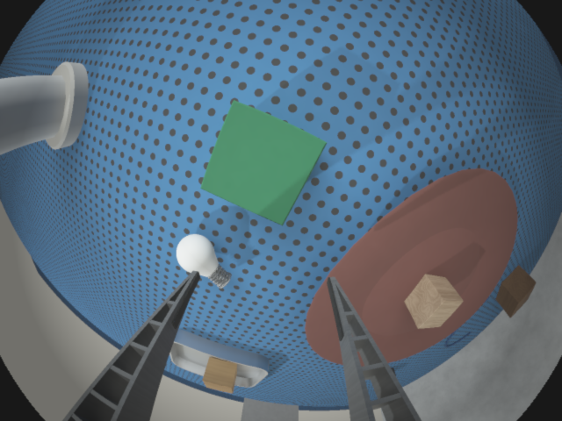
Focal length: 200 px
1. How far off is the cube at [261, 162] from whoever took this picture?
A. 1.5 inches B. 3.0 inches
B
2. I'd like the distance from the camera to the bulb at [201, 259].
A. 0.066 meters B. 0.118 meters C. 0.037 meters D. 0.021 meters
B
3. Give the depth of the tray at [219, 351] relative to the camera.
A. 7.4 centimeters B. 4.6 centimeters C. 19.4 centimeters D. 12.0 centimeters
C
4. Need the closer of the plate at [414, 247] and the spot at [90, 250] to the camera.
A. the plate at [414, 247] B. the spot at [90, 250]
A
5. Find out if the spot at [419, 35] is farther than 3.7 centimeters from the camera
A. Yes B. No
A
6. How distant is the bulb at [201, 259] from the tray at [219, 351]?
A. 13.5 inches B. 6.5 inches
B
